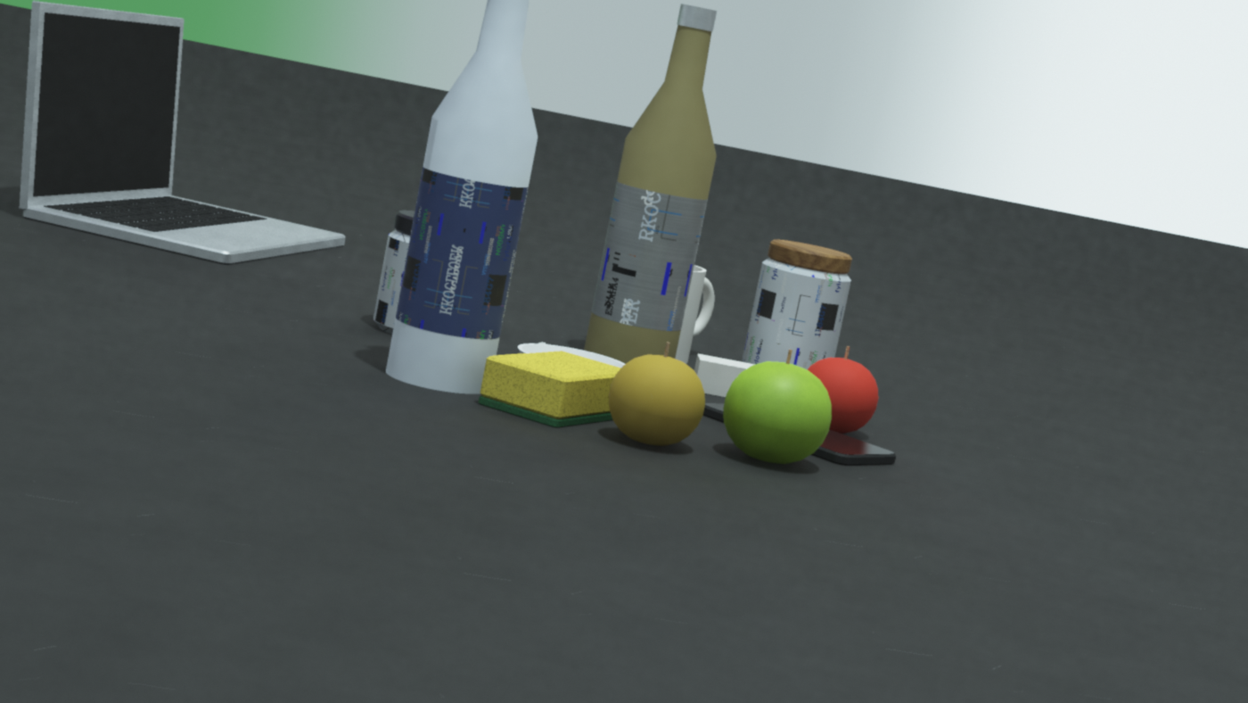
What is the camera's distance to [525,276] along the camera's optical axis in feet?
7.193

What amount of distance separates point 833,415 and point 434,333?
32.5 centimetres

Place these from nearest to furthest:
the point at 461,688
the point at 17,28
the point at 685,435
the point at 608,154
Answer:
the point at 461,688 → the point at 685,435 → the point at 608,154 → the point at 17,28

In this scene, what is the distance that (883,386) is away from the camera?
6.273ft

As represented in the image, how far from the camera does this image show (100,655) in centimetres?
79.9

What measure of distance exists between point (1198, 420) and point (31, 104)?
3.870 feet

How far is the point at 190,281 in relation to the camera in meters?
1.723

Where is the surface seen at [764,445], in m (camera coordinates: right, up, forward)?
(0.096, -0.064, 1.417)

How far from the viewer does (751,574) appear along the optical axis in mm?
1122

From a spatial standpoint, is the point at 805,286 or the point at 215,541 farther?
the point at 805,286

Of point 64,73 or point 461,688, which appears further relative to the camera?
point 64,73

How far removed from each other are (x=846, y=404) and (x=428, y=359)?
0.332m

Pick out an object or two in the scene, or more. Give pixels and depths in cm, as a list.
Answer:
- jar [798, 304]: 171.2 cm
- sponge [548, 387]: 141.5 cm

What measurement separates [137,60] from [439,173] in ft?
2.379

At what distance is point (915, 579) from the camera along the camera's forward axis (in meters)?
1.186

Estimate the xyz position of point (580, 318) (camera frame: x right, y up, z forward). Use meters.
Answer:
(-0.041, 0.031, 1.958)

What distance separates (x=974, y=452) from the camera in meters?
1.653

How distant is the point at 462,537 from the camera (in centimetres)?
108.0
